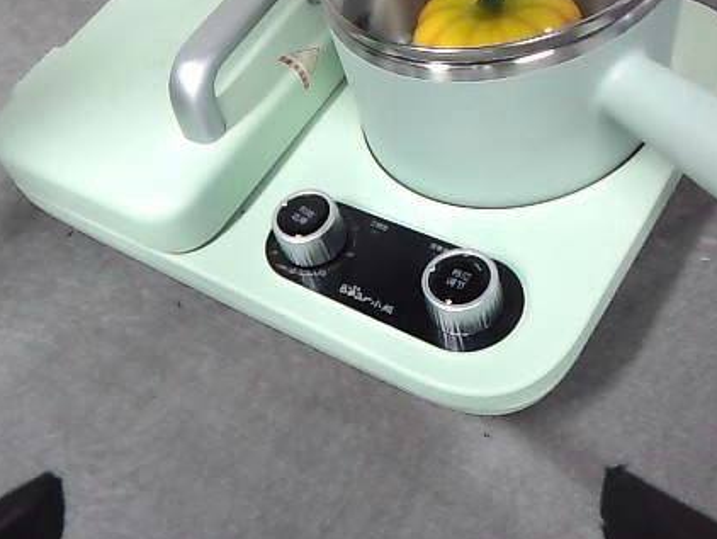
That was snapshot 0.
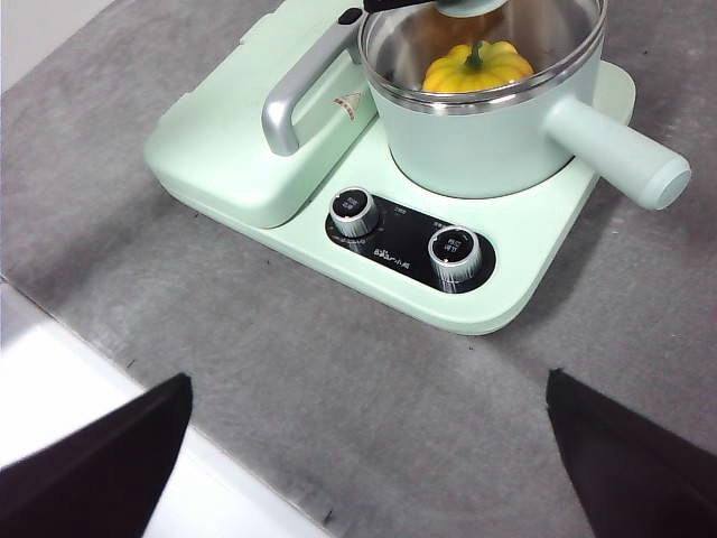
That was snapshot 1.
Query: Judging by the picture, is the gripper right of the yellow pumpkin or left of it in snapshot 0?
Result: left
